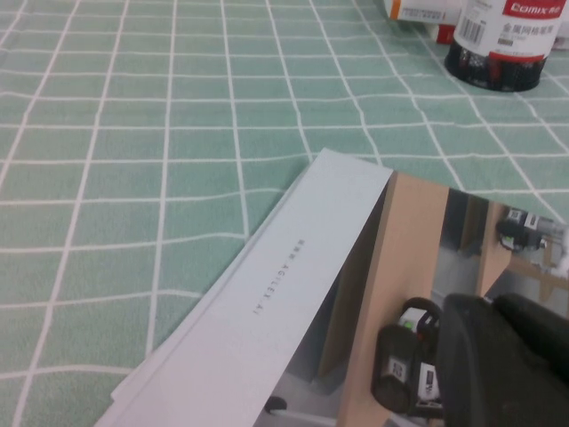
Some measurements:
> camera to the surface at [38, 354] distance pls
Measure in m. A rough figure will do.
0.24 m.
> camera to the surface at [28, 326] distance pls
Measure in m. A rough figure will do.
0.26 m.
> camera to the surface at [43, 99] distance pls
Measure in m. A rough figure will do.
0.41 m.
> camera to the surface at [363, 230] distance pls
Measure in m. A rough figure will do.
0.31 m.
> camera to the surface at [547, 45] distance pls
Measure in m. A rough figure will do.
0.45 m.
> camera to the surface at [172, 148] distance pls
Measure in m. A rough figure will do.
0.37 m.
